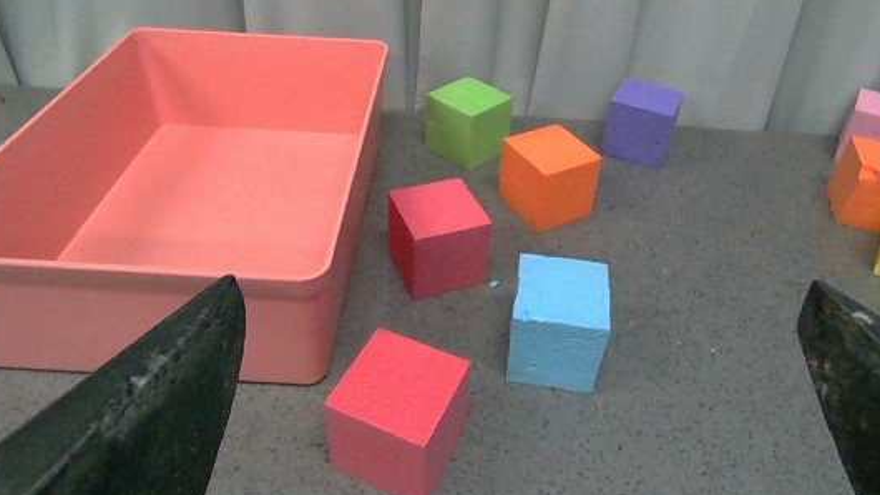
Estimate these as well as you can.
Q: Along the gripper's pointing direction, how far is the fingertip plane from the red cube @ <440, 225>?
A: About 0.315 m, forward only.
Q: is the gripper right of the red cube @ <440, 225>
Reply YES or NO.
A: YES
